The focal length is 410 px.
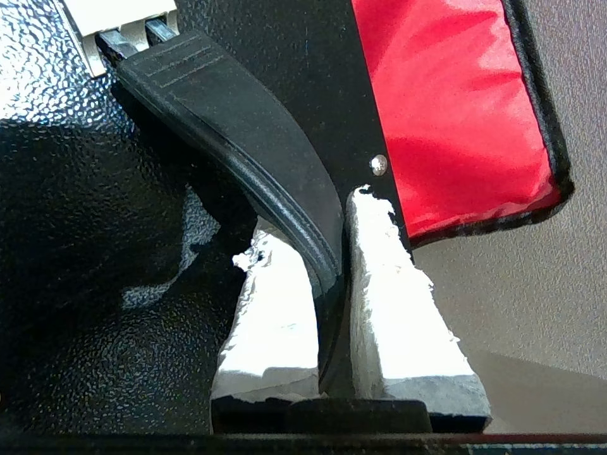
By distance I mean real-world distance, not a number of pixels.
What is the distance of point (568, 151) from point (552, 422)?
0.259 meters

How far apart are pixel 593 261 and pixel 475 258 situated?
0.288 ft

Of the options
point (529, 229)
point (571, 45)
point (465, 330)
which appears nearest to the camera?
point (571, 45)

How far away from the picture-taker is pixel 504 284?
0.341 m

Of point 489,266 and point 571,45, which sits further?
point 489,266

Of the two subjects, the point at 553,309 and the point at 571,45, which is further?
the point at 553,309

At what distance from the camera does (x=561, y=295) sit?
0.306 m

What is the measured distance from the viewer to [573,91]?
0.238m

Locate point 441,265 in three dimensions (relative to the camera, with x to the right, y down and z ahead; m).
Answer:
(0.127, 0.035, 0.383)

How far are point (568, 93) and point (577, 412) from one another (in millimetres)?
267

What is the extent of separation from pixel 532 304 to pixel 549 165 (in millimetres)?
120

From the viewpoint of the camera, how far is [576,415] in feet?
1.142

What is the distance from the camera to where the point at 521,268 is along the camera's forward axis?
32.1 cm

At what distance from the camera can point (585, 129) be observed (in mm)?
243

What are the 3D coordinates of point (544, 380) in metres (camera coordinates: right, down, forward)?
(0.207, 0.132, 0.357)

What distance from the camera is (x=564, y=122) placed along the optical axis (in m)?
0.249

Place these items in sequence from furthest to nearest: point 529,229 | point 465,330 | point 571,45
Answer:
point 465,330, point 529,229, point 571,45

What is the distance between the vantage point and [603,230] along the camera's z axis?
0.860 feet

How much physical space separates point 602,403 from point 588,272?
0.121 meters

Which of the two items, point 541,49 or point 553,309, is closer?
point 541,49

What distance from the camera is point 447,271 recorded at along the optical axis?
38.1 centimetres

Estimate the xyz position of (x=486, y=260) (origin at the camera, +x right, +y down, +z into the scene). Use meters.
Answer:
(0.151, 0.027, 0.342)
